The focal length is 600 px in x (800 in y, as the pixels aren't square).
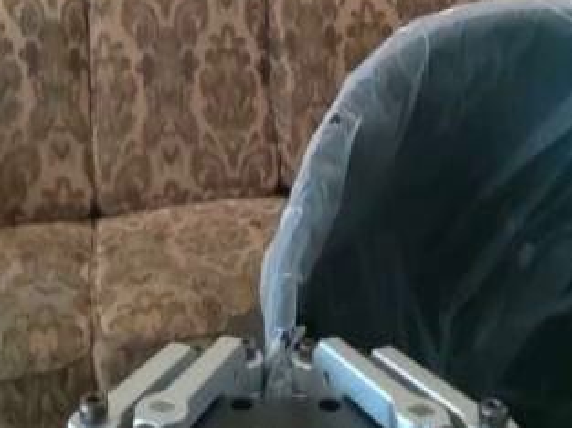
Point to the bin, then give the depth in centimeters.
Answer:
(563, 255), 26.8 centimeters

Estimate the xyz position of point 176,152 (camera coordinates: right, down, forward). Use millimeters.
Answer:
(-321, -136, 1695)

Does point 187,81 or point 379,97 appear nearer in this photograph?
point 379,97

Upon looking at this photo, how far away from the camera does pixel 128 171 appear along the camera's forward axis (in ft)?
5.45

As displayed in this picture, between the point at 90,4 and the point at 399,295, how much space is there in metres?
1.58

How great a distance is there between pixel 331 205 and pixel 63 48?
5.167 feet

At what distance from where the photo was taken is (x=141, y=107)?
166.6 centimetres

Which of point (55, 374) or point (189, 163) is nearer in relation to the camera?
point (55, 374)

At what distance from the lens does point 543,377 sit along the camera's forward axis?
0.28 meters

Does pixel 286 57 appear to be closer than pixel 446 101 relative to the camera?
No

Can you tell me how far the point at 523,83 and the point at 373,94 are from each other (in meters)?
0.07

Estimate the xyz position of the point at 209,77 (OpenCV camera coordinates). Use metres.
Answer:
(-0.230, -0.303, 1.717)

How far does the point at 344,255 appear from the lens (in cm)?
23.1

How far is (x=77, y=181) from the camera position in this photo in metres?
1.62

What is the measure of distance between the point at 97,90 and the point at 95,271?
1.515ft

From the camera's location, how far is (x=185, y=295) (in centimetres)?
122.0

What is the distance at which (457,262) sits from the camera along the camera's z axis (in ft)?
0.88

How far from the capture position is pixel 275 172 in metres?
1.79
